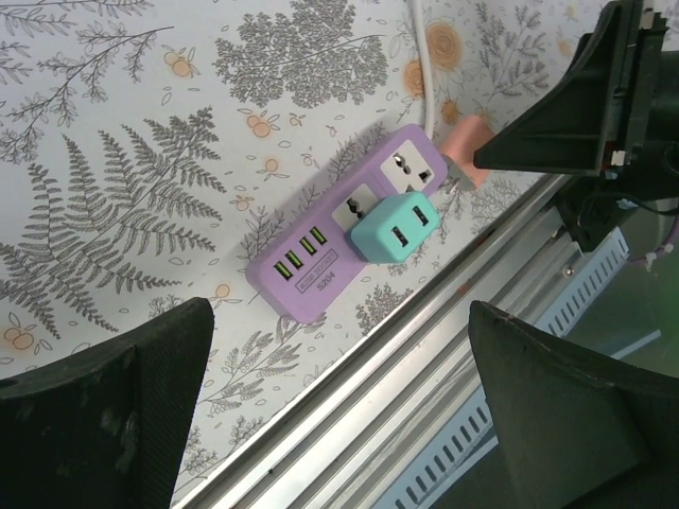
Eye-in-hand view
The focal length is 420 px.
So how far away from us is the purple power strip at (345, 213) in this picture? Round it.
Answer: 27 centimetres.
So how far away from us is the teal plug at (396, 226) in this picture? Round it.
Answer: 23 centimetres.
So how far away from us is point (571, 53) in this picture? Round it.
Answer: 41 centimetres.
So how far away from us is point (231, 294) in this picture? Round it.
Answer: 27 centimetres.
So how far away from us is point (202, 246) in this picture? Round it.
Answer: 26 centimetres.
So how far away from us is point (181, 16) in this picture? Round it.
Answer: 26 centimetres.
